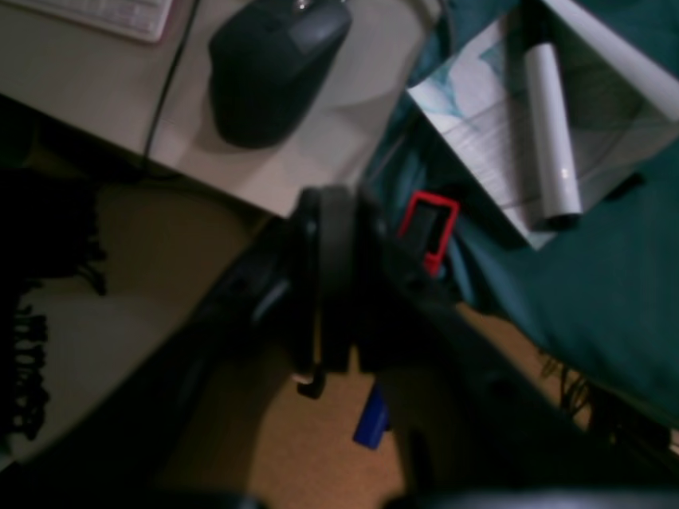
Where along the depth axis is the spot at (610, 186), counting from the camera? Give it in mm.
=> 228 mm
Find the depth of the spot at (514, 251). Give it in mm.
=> 241 mm
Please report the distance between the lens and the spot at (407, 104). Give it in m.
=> 0.272 m
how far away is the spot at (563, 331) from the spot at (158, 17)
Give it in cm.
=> 37.3 cm
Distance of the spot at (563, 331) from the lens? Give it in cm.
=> 22.9 cm
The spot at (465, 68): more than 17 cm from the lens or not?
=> Yep
